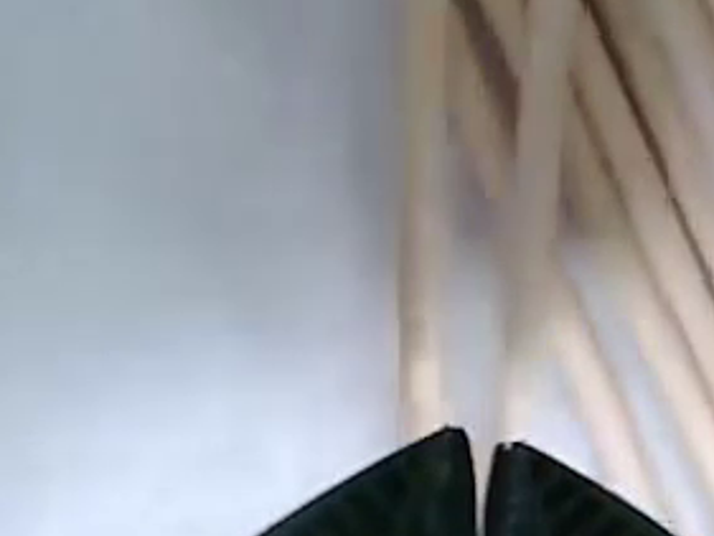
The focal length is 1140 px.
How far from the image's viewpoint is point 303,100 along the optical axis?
14.3 cm

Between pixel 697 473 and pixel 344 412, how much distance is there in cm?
4.8

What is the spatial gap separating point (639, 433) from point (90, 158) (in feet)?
0.253

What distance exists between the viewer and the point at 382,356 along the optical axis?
0.149 meters

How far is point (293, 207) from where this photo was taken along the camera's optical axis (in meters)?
0.145

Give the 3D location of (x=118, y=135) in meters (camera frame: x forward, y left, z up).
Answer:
(0.144, 0.028, 0.016)

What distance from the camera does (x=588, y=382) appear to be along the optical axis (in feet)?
0.481

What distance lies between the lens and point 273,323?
0.148 metres

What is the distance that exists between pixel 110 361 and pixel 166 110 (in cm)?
3.2

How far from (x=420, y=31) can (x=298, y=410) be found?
0.166ft

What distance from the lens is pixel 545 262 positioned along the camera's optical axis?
14.4 cm

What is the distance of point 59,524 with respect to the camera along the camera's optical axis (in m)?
0.153

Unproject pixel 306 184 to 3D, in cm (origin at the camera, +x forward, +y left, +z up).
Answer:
(14.5, 0.6, 1.0)

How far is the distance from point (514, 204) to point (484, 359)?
0.067 ft

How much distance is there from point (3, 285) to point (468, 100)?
0.199 ft

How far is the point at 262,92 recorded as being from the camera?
5.62 inches

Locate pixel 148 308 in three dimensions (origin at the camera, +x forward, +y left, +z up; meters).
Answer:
(0.148, 0.025, -0.005)

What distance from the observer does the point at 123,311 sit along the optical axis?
0.486 ft
